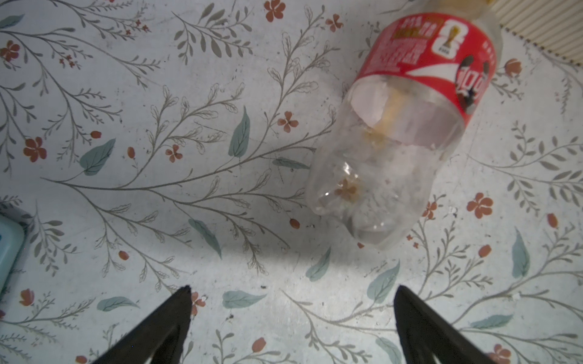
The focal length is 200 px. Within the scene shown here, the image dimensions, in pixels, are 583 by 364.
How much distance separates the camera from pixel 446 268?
0.464ft

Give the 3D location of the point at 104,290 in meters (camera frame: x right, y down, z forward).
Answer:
(-0.139, 0.075, 0.151)

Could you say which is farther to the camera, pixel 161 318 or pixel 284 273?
pixel 284 273

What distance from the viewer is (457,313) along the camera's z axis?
14.0 centimetres

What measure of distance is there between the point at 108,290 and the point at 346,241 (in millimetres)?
179

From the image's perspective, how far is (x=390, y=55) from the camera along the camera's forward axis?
93mm

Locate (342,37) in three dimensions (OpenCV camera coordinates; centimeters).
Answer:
(3.7, -9.9, 14.9)

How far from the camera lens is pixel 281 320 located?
145mm

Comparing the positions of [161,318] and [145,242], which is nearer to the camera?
[161,318]

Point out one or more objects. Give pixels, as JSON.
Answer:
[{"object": "red-labelled bottle", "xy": [401, 142]}]

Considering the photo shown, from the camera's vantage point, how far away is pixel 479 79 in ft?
0.29

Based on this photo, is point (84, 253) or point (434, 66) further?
point (84, 253)

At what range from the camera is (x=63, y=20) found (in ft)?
0.52

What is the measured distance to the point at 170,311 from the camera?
0.257 ft

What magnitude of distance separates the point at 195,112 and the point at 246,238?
95 mm

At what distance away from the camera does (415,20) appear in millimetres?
92

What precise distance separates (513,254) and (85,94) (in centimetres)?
32.8

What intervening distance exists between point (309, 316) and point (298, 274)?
2.9cm
